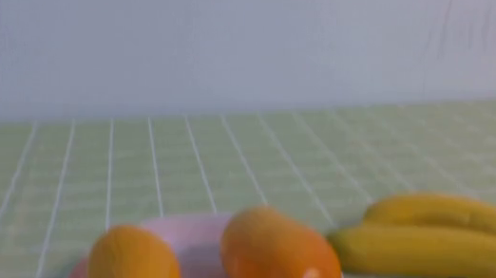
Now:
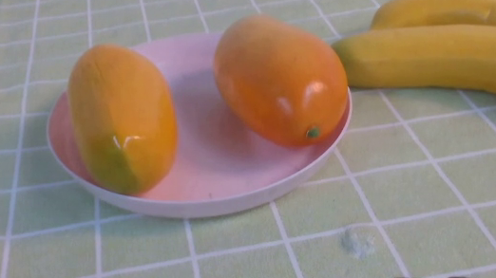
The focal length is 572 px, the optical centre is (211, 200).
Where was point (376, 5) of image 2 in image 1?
[368, 199]
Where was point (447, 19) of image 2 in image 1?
[430, 219]
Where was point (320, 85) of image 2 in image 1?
[316, 274]
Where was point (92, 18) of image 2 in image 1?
[111, 190]
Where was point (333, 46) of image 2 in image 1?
[329, 236]
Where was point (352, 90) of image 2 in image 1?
[346, 275]
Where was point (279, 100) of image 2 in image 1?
out of view
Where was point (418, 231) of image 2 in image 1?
out of view
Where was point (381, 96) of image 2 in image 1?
out of view
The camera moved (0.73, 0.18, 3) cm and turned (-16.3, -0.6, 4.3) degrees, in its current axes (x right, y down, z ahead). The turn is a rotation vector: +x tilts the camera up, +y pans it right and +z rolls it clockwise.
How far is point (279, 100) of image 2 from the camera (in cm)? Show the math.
Match in image 1: out of view, so can't triangulate
Depth ≈ 32.2 cm
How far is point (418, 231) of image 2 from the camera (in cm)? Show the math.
Match in image 1: out of view, so can't triangulate
Depth ≈ 30.4 cm
